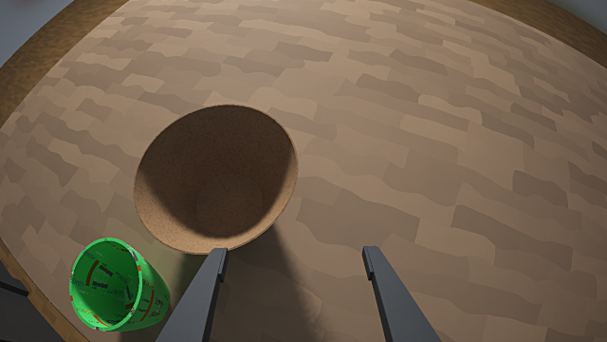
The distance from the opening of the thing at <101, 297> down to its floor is 8.1 centimetres.
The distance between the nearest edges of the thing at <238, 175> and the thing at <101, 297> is 2.2 centimetres.
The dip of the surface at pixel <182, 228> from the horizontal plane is 60 degrees.
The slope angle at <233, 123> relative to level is 62 degrees.
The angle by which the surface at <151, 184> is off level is 62 degrees.
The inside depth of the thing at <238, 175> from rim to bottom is 7.7 centimetres.
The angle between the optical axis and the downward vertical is 32 degrees.
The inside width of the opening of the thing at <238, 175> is 16.9 centimetres.
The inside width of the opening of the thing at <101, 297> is 8.2 centimetres.
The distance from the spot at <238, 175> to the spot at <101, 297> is 22.1 centimetres.
